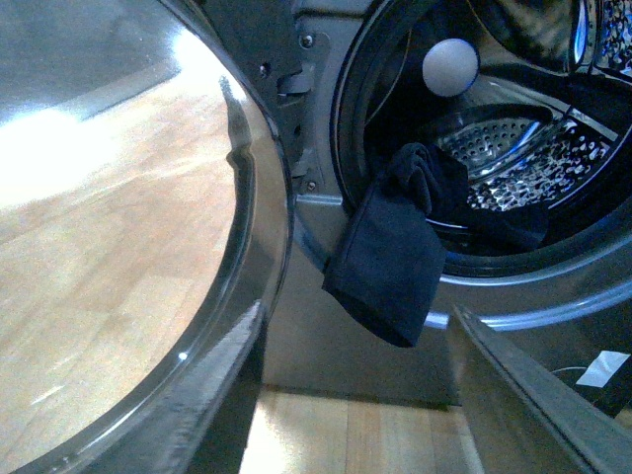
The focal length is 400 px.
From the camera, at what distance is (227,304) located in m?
0.35

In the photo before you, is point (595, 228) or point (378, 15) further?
point (595, 228)

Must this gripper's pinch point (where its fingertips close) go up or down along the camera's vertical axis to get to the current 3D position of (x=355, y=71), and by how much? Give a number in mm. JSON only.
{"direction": "up", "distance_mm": 180}

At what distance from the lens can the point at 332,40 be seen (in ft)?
1.18

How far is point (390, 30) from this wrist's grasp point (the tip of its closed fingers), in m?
0.33

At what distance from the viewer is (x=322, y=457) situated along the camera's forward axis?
1.994ft

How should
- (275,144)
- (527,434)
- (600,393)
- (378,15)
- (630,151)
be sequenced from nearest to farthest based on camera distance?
1. (527,434)
2. (275,144)
3. (378,15)
4. (630,151)
5. (600,393)

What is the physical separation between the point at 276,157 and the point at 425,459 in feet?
1.88

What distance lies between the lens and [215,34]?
0.24 meters

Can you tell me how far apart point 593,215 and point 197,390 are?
0.54m

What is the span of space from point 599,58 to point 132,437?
0.91 metres

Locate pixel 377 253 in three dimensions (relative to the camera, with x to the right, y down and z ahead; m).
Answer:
(0.071, 0.012, 0.452)

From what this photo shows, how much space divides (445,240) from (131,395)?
414 mm

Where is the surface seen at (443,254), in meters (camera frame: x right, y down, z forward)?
(0.156, 0.014, 0.481)

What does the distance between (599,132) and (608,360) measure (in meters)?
0.39

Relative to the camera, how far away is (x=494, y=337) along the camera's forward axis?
0.09m

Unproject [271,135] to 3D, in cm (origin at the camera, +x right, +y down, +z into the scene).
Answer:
(-2.6, -6.1, 22.4)

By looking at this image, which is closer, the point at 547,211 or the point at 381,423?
the point at 547,211

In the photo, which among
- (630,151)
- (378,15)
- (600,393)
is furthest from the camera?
(600,393)

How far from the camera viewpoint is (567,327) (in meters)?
0.52

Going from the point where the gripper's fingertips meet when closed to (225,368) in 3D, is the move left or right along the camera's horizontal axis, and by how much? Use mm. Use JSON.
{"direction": "left", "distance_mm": 27}

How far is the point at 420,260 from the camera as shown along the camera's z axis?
1.524ft

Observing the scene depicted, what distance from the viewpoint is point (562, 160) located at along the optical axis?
2.471ft

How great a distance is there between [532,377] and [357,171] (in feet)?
1.28

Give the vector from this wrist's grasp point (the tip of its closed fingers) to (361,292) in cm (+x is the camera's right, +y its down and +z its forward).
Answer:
(4.3, 4.0, 35.8)

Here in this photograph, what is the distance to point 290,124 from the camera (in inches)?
14.26

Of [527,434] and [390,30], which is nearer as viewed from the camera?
[527,434]
